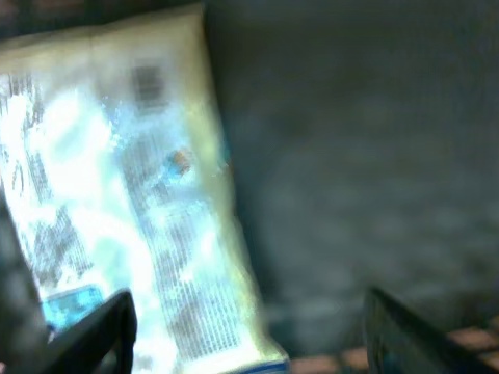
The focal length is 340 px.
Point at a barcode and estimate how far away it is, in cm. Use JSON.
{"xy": [148, 74], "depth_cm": 19.0}
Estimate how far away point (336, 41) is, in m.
0.222
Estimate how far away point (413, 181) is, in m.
0.233
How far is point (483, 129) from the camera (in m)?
0.229
